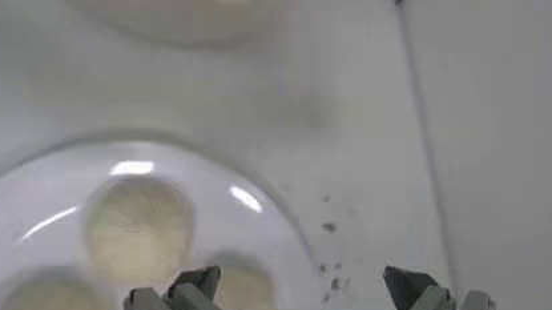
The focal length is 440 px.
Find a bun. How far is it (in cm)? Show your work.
Pixel: (135, 225)
Edges: (84, 231), (193, 231)
Size in the image = 193 − 84 = 109 px
True size ≈ 8.3 cm
Distance from the camera = focal length × true size ÷ size in the image = 440 × 8.3 ÷ 109 = 33.5 cm
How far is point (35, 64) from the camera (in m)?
0.349
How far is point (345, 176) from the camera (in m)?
0.425
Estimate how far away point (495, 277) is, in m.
0.463
